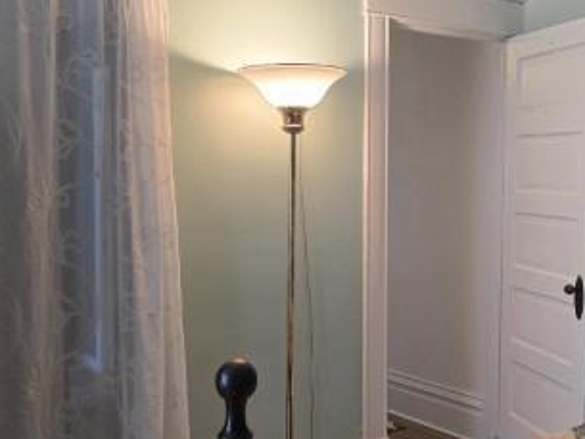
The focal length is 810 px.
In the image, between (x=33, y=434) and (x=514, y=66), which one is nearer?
(x=33, y=434)

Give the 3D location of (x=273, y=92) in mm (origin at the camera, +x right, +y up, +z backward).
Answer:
(-57, 419, -2721)

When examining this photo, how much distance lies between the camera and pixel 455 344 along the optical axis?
4115 millimetres

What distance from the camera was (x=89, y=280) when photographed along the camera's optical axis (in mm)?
2586

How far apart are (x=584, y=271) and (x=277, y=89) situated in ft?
4.67

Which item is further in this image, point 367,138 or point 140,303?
point 367,138

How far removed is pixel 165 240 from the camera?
2640 millimetres

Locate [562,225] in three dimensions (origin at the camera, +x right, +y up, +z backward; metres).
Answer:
(1.13, -0.02, -3.25)

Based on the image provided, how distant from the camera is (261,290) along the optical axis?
3.06 meters

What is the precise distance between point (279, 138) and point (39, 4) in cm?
95

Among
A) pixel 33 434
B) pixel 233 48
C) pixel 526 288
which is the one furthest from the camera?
pixel 526 288

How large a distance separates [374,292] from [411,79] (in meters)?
1.47

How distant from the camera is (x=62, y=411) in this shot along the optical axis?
257 cm

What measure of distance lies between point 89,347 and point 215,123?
2.86ft

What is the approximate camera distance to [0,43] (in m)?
2.42

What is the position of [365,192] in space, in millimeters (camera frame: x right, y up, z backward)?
(299, 109, -3265)

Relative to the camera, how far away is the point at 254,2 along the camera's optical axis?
2.97m

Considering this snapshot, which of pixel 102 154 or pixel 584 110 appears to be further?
pixel 584 110

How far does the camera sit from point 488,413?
12.6 ft

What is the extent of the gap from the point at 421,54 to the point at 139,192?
2.13 m

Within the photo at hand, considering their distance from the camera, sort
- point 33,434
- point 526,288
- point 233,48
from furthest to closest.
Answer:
point 526,288
point 233,48
point 33,434

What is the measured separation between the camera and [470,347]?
4004 mm

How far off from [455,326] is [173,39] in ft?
6.99
